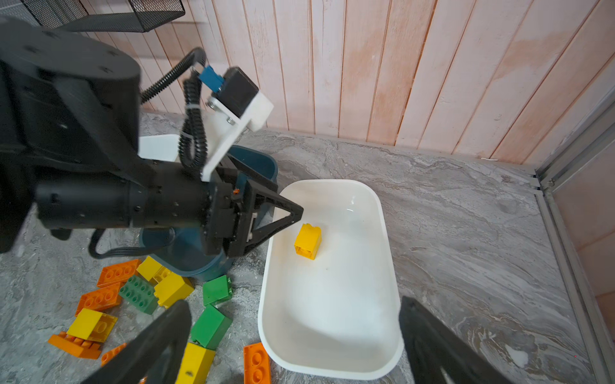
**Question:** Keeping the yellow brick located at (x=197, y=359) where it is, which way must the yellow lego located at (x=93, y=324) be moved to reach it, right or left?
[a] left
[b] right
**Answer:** b

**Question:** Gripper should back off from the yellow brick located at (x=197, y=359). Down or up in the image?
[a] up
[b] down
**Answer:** a

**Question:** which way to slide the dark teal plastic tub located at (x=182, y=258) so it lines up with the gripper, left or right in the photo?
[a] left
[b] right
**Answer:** b

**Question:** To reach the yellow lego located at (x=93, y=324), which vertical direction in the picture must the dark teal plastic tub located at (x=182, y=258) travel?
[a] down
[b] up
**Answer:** a

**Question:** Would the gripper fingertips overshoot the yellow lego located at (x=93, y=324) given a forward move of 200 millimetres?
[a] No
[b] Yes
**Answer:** b

